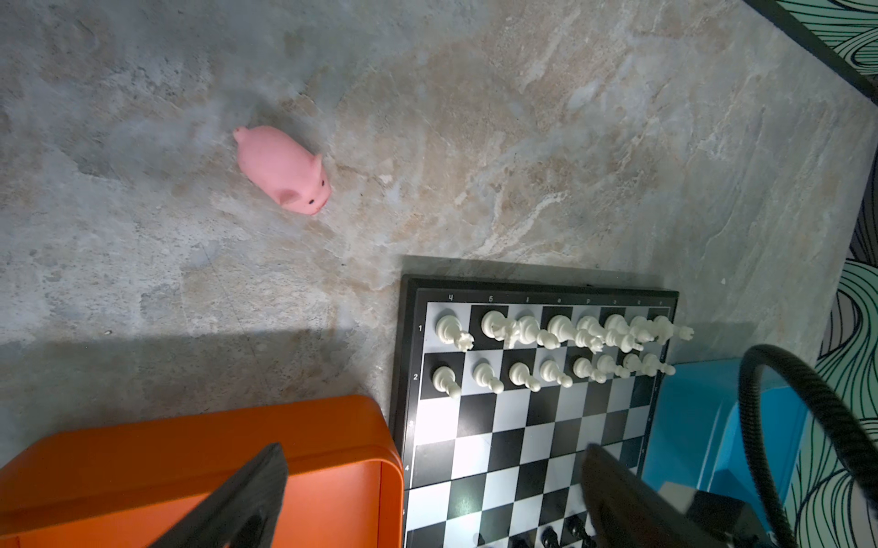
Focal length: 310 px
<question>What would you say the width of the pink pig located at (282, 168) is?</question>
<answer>2.8 cm.</answer>
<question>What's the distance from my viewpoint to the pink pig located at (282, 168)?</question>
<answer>15.2 cm.</answer>
